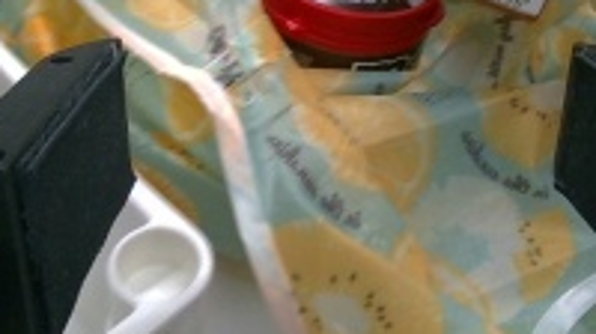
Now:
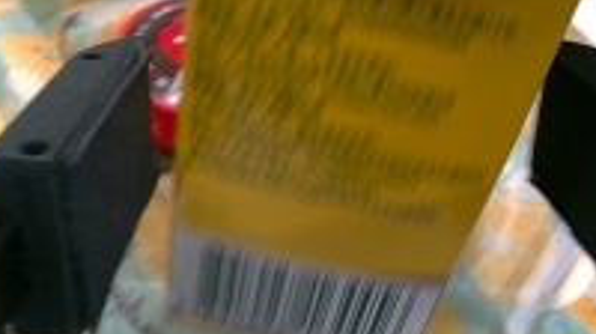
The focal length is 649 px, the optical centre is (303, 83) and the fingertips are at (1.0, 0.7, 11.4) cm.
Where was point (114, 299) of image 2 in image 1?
[273, 148]
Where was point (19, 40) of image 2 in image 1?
out of view
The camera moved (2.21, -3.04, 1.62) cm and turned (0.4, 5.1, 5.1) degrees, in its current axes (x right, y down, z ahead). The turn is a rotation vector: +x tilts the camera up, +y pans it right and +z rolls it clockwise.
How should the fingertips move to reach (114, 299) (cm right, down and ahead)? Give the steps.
Match in image 1: (273, 148)
Lens distortion: small
Without the rotation = (273, 148) rotated by (-0.4, -5.1, -5.1) degrees = (221, 158)
Shift in y = 158 - 299 = -141 px
Pixels from centre = 158 - 83 = 75 px
Depth = (focal length * move down - pixels from centre * move ahead) / shift = (649 * (-3.04) - 75 * 1.62) / (-141) = (-1972.96 - 121.5) / (-141) = -2094.46 / (-141) = 14.9 cm
Right of the camera = (x - centre x) * depth / focal length = (114 - 303) * 14.9 / 649 = -4.3 cm
Down from the camera = (y - centre y) * depth / focal length = (299 - 83) * 14.9 / 649 = 5.0 cm
From the fingertips = (right, down, depth) - fingertips = (-4.3, 5.0, 14.9) - (1.0, 0.7, 11.4) = (-5.3, 4.3, 3.5) cm
Between the fingers? no
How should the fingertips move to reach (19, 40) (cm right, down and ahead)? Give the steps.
Match in image 1: out of view, so can't triangulate
Depth ≈ 18.1 cm
Right of the camera = (x - centre x) * depth / focal length = (19 - 303) * 18.1 / 649 = -7.9 cm
Down from the camera = (y - centre y) * depth / focal length = (40 - 83) * 18.1 / 649 = -1.2 cm
From the fingertips = (right, down, depth) - fingertips = (-7.9, -1.2, 18.1) - (1.0, 0.7, 11.4) = (-8.9, -1.9, 6.7) cm
Between the fingers? no
